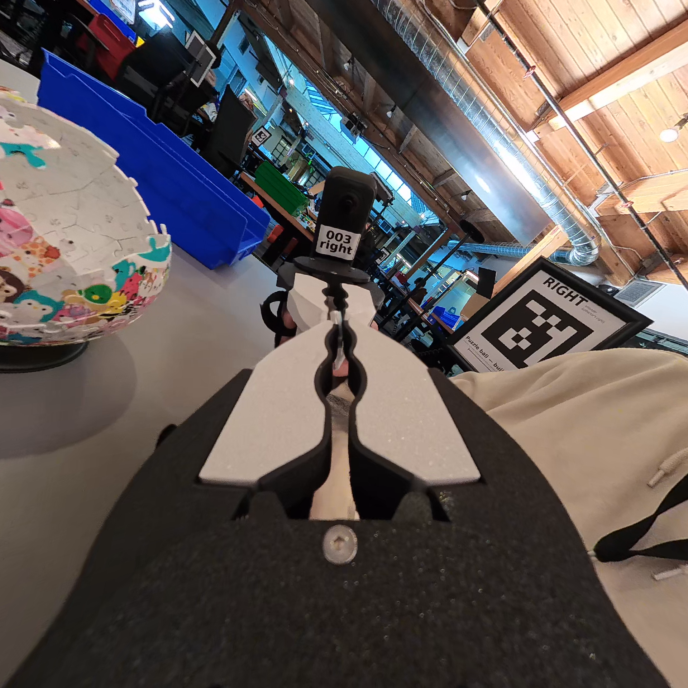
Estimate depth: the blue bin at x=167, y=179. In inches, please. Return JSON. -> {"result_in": 15.7}
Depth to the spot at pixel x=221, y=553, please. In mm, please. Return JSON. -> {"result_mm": 48}
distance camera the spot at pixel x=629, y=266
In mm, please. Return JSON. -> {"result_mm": 3951}
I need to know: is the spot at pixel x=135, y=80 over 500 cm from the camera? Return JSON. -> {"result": false}
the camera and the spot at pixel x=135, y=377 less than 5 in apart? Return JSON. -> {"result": false}
